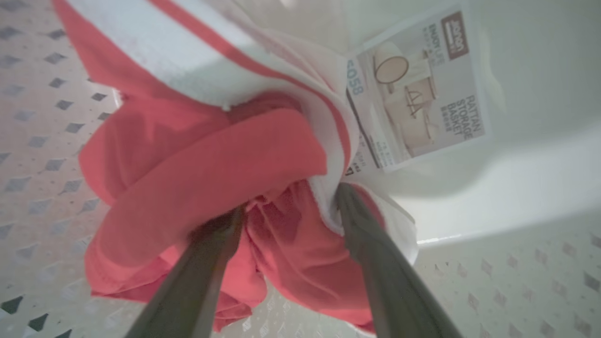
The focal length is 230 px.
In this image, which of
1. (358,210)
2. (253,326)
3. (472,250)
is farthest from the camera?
(253,326)

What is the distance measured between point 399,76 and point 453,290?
130mm

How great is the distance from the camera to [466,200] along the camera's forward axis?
0.12 metres

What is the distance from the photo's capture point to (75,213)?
12.7 centimetres

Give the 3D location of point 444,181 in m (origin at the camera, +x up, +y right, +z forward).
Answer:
(-0.010, 0.075, 0.118)

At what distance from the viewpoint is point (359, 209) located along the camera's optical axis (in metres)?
0.09

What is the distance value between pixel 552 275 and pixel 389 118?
122 millimetres

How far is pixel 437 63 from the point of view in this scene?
94 mm

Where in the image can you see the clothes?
(197, 174)

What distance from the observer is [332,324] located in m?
0.15

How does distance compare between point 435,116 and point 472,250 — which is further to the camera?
point 472,250

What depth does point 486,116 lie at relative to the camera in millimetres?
98

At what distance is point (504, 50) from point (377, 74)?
0.05 meters

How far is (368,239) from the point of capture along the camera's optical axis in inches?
2.96

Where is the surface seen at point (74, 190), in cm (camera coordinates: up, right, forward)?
(-1.6, -12.9, 12.7)

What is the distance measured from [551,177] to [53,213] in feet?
0.83

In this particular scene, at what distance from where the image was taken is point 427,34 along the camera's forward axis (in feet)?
0.30

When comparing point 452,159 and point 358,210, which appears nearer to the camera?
point 358,210
